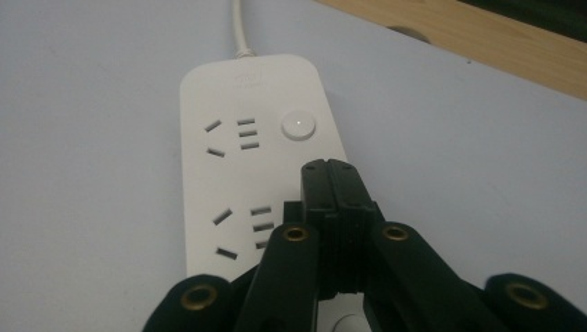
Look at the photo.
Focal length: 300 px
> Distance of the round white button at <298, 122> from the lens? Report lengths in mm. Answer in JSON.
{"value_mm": 130}
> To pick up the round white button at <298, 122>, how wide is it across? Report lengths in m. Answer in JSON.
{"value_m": 0.014}
